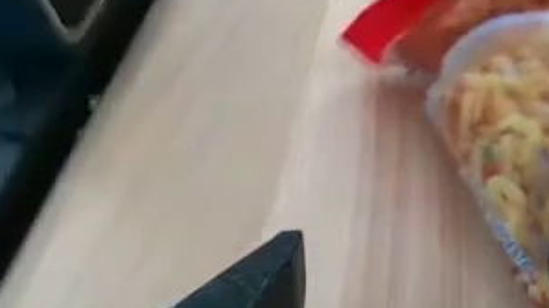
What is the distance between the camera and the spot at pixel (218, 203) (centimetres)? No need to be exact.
It's about 13 centimetres away.

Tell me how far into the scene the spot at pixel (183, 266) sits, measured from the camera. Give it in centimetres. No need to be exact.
About 12 centimetres from the camera.

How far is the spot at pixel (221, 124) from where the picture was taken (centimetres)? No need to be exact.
I'd say 15 centimetres.

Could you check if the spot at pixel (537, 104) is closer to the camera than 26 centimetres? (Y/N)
Y.

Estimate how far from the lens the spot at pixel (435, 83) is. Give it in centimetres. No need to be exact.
About 14 centimetres from the camera.

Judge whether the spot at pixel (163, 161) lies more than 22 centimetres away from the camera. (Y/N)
N.

